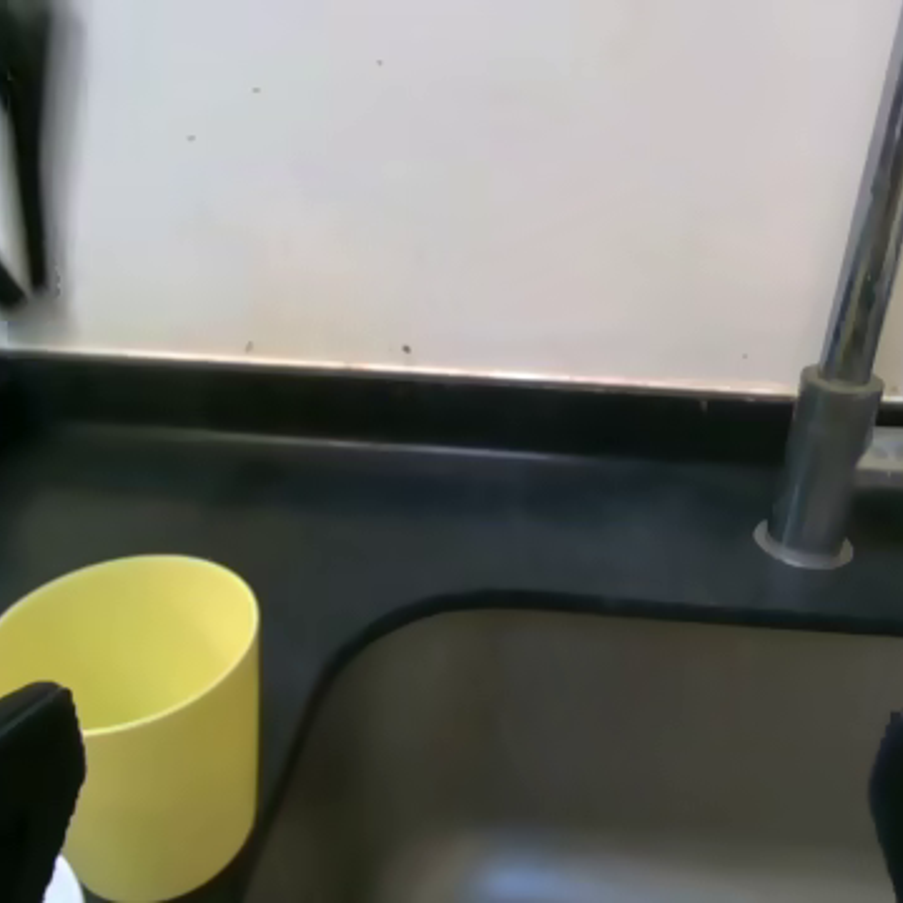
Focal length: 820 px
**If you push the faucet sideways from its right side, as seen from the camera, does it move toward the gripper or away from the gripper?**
Toward the gripper.

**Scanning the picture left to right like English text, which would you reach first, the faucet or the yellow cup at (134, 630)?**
The yellow cup.

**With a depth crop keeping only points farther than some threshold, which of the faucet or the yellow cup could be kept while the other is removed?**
The faucet.

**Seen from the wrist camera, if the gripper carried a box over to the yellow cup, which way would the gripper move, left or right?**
Left.

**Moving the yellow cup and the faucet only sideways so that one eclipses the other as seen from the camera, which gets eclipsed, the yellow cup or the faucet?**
The faucet.

